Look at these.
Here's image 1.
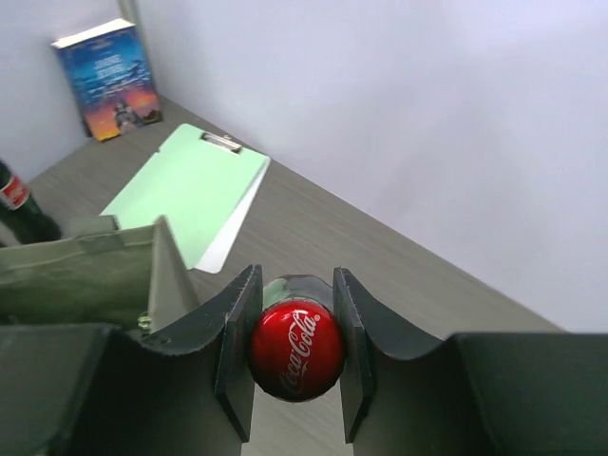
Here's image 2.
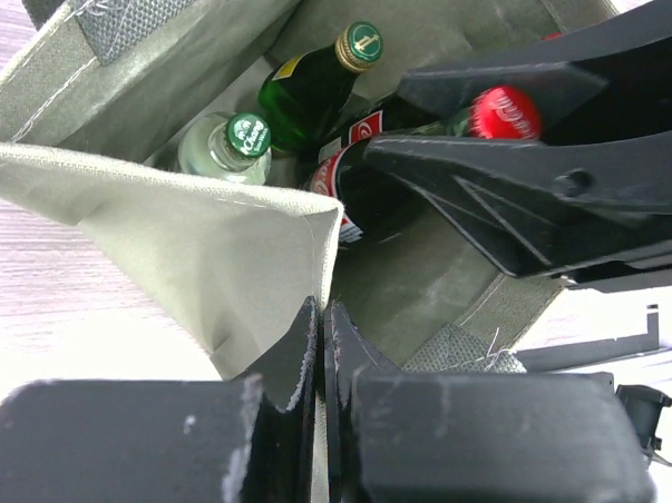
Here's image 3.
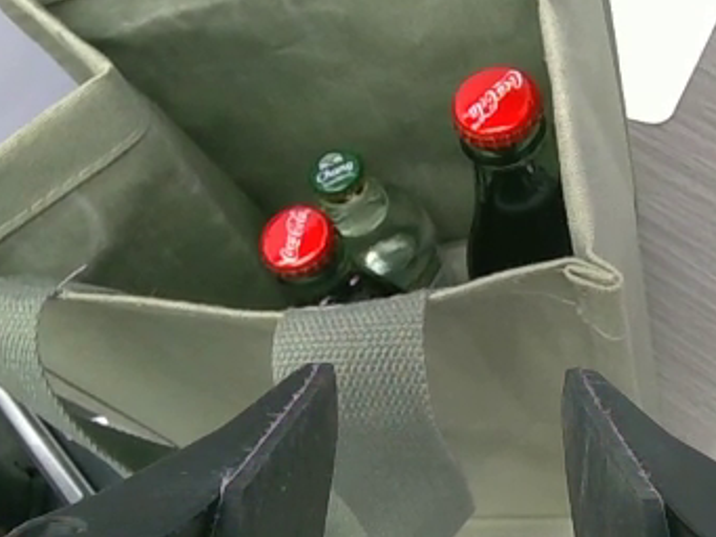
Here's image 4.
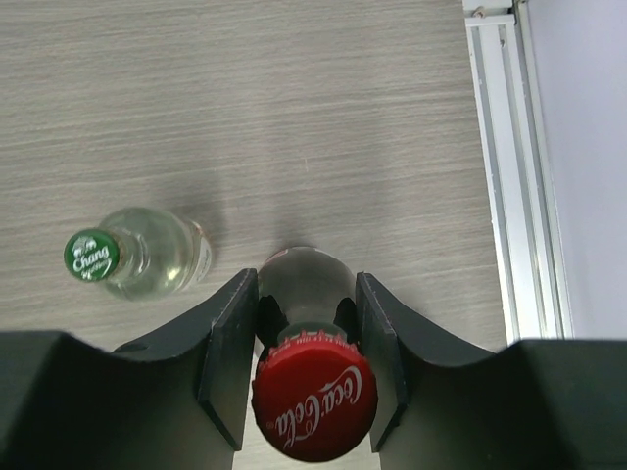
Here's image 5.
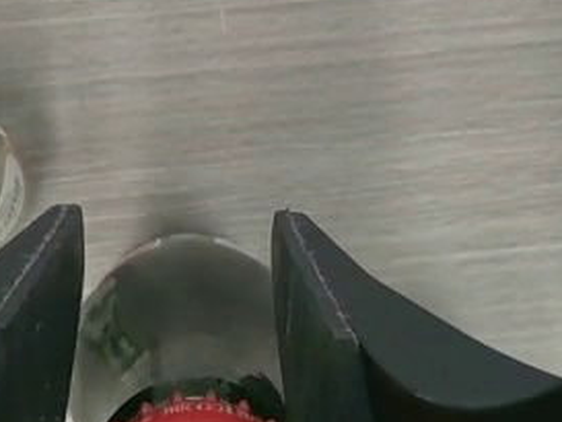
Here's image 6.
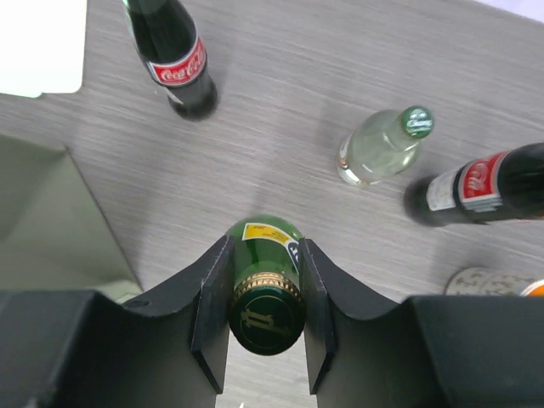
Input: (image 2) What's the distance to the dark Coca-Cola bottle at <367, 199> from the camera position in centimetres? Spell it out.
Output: twenty-six centimetres
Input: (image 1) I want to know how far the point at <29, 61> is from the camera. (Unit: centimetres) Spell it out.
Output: sixty-four centimetres
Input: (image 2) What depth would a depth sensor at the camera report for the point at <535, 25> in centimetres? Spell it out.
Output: twenty-two centimetres
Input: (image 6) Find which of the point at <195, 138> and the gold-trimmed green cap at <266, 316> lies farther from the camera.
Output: the point at <195, 138>
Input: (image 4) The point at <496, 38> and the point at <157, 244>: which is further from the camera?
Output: the point at <496, 38>
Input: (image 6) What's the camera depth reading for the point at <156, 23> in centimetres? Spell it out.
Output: twenty-five centimetres
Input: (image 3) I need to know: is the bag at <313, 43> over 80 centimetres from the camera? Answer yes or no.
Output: no
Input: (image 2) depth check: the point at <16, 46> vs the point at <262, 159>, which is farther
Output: the point at <16, 46>
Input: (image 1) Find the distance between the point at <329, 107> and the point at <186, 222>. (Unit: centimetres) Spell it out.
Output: thirty-five centimetres
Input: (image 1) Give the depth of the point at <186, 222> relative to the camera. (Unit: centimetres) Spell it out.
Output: seventy-three centimetres
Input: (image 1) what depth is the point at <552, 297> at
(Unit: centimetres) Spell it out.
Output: sixty-eight centimetres
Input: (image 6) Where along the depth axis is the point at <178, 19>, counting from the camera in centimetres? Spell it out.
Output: twenty-six centimetres
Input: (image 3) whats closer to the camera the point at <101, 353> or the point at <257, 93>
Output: the point at <101, 353>
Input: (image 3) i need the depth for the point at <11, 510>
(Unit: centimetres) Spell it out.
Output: fifty-one centimetres
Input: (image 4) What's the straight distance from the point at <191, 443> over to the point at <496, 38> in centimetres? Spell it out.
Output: forty-eight centimetres
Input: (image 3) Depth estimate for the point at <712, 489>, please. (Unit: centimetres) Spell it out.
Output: eight centimetres
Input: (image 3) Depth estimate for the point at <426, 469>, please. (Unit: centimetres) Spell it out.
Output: twenty-four centimetres
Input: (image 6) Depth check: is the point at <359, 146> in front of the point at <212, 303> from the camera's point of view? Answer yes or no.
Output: no
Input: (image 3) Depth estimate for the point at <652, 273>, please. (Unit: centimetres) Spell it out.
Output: fifty centimetres
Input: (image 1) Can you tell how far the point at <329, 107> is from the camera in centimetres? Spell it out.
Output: sixty-five centimetres
